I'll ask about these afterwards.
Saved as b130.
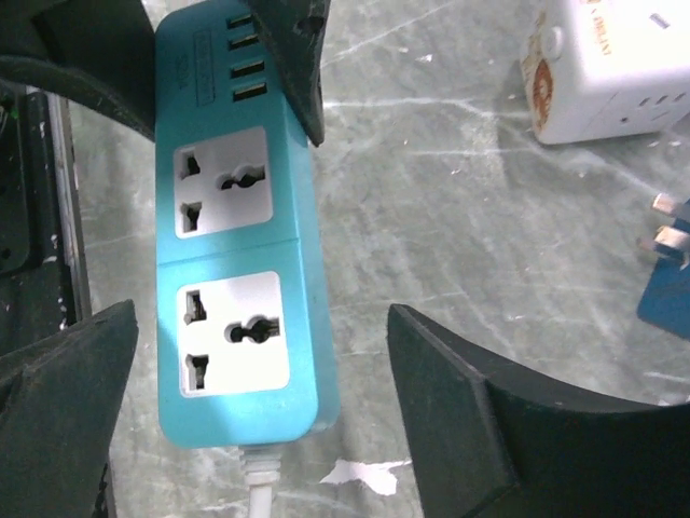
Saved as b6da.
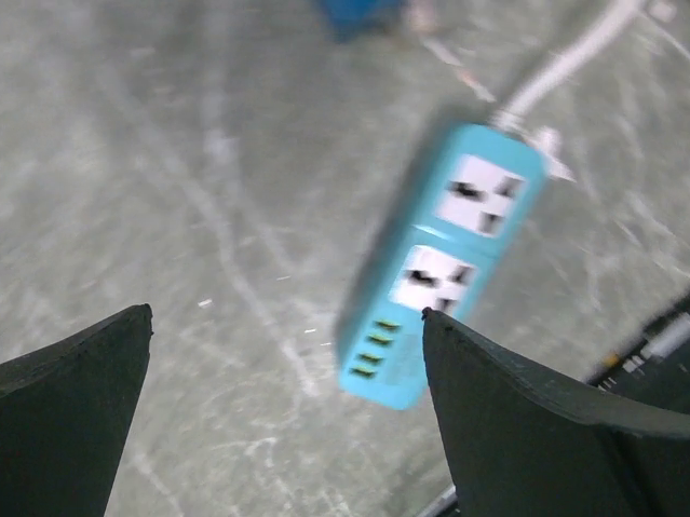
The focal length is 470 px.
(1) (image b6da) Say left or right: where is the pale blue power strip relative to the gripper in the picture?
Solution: Right.
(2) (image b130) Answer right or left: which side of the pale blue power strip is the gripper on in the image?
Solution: Right.
